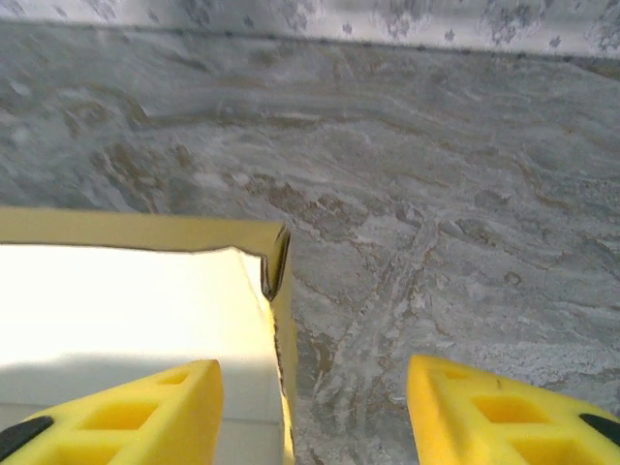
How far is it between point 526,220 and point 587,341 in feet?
0.37

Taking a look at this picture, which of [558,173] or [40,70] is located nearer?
[558,173]

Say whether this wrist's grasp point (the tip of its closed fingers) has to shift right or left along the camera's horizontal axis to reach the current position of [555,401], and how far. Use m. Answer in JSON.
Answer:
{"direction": "right", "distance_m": 0.043}

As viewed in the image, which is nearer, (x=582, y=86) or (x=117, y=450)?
(x=117, y=450)

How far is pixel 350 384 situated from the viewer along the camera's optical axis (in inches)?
11.81

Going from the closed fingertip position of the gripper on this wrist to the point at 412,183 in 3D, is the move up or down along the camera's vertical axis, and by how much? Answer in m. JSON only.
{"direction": "up", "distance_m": 0.084}

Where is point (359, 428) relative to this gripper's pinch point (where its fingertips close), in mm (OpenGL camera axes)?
(36, -114, -194)

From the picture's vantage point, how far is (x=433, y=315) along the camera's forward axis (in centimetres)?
32.0

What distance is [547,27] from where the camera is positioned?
404 mm

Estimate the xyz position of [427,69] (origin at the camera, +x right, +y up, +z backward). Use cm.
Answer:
(13.2, 18.6, -42.6)

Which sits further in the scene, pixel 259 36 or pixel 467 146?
pixel 259 36

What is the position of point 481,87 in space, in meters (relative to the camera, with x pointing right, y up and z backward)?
(0.188, 0.161, -0.415)

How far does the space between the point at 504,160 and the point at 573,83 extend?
13.8 cm

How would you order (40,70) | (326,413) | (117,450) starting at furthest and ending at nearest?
(40,70), (326,413), (117,450)

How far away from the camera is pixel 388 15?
414mm

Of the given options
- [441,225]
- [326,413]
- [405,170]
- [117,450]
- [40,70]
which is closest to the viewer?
[117,450]

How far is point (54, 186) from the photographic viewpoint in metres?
0.38

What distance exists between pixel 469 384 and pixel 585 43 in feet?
1.64

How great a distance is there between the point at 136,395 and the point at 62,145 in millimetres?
416

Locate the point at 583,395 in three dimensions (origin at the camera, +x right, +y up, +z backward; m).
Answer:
(0.213, -0.127, -0.293)

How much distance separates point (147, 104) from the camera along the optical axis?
0.42 meters

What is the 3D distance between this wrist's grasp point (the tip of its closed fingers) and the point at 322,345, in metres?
0.23

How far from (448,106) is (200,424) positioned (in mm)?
409

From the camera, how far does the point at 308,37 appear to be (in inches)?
17.70

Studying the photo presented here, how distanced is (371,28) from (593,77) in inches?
9.95

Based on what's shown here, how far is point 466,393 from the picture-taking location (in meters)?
0.07

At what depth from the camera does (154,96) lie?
42.0cm
